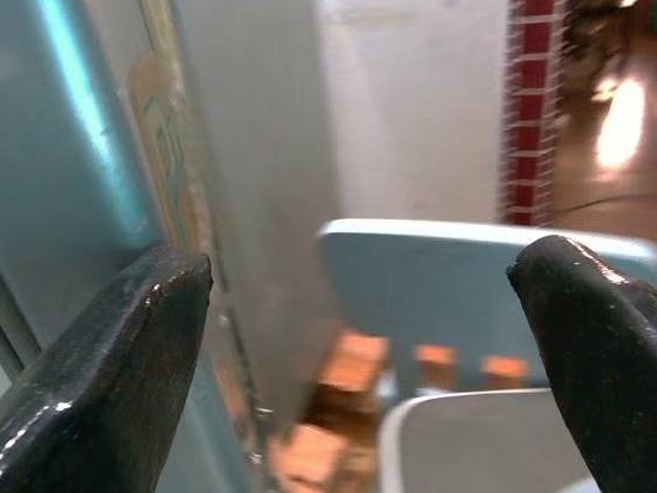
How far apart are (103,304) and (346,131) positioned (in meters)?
0.841

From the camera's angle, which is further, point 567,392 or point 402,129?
point 402,129

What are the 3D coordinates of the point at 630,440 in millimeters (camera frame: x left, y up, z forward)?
(-44, -28, 69)

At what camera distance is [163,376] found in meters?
0.077

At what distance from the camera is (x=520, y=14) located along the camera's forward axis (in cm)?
66.7

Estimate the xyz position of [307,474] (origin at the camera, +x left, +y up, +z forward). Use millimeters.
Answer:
(36, -385, 817)

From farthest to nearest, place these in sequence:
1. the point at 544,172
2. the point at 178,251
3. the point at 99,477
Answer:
1. the point at 544,172
2. the point at 178,251
3. the point at 99,477

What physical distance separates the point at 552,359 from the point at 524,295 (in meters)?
0.015

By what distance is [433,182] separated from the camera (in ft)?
2.921

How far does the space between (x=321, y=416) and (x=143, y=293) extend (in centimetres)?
88.1

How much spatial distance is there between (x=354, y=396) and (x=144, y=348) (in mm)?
893

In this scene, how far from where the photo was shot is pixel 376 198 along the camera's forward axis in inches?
37.28

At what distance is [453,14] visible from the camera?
722mm

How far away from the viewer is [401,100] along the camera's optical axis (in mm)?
840

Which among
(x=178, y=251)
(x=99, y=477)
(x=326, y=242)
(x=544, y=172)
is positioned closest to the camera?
(x=99, y=477)

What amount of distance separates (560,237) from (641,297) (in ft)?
0.084

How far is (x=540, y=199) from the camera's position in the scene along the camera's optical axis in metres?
0.822

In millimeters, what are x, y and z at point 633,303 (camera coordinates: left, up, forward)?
(-45, -8, 69)

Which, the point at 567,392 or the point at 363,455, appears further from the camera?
the point at 363,455

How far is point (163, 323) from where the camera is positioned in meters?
0.076

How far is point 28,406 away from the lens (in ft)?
0.191

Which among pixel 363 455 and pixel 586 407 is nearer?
pixel 586 407

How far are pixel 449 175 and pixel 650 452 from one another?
33.20 inches
